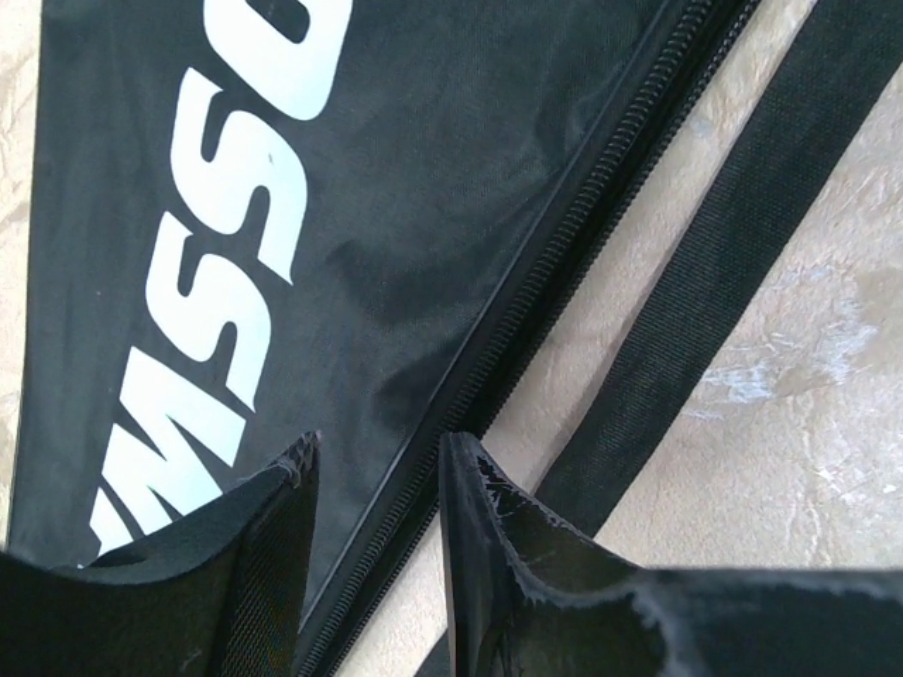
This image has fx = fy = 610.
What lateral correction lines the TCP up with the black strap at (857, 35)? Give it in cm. right 9.1 cm
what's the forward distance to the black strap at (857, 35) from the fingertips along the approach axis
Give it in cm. ~4.0 cm
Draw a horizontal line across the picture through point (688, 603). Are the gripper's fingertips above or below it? above
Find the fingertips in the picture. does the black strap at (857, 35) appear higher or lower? higher
